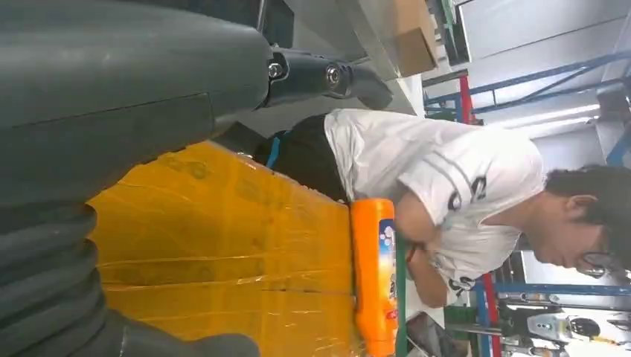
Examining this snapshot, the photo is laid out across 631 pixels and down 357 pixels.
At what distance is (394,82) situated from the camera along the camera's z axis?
3.787 ft

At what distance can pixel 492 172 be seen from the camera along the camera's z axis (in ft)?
2.144

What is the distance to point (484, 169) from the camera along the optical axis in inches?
25.66
